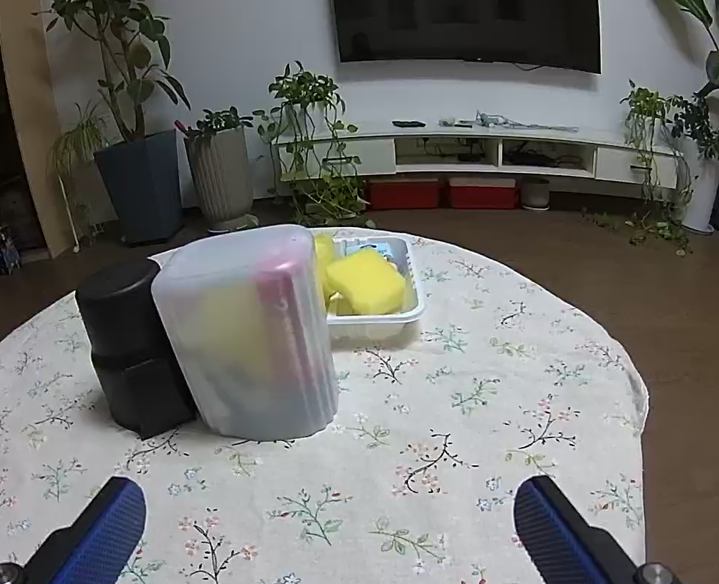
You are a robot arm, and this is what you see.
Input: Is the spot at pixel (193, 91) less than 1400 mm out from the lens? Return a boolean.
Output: false
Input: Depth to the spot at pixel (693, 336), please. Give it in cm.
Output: Estimated at 116 cm.
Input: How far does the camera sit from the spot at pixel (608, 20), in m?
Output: The camera is 1.79 m from the spot at pixel (608, 20).
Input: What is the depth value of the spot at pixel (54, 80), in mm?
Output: I'd estimate 1982 mm.
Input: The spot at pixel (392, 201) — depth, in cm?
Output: Roughly 215 cm.
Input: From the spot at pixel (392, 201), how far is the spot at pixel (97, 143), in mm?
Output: I get 1536 mm.
